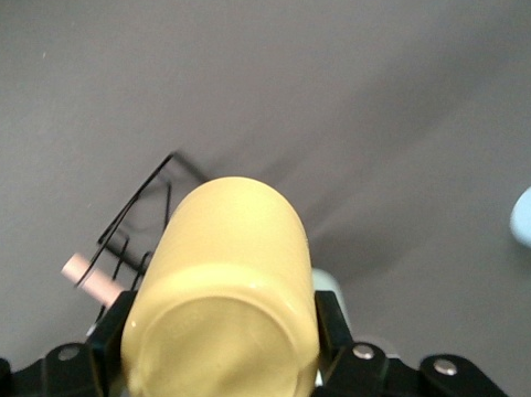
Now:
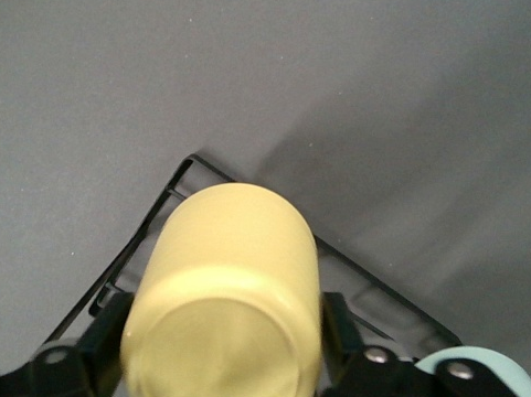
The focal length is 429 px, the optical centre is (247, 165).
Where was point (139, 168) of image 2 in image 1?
[138, 156]
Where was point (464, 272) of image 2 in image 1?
[326, 237]
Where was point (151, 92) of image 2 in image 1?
[151, 112]
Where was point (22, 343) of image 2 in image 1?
[49, 259]
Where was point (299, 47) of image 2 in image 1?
[243, 96]
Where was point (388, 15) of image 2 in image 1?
[296, 84]
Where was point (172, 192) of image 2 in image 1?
[156, 175]
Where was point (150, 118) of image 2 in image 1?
[148, 127]
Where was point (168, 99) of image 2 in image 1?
[160, 117]
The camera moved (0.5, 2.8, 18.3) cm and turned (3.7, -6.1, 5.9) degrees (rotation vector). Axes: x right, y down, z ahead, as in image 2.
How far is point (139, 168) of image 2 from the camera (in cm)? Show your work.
In image 1: (138, 156)
Lens distortion: small
With the camera's turn undone = (138, 156) rotated by (-3.7, 6.1, -5.9) degrees = (186, 192)
Parallax in x = 186 − 139 = 47 px
Pixels from centre = 186 − 247 = -61 px
Depth = (focal length × move right − pixels from centre × move ahead) ÷ parallax = (429 × 0.5 − (-61) × 18.3) ÷ 47 = (214.5 − (-1116.3)) ÷ 47 = 1330.8 ÷ 47 = 28.3 cm
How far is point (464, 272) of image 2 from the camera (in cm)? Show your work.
In image 1: (326, 237)
Lens distortion: small
With the camera's turn undone = (326, 237) rotated by (-3.7, 6.1, -5.9) degrees = (384, 257)
Parallax in x = 384 − 464 = -80 px
Pixels from centre = 384 − 247 = 137 px
Depth = (focal length × move right − pixels from centre × move ahead) ÷ parallax = (429 × 0.5 − 137 × 18.3) ÷ (-80) = (214.5 − 2507.1) ÷ (-80) = -2292.6 ÷ (-80) = 28.7 cm
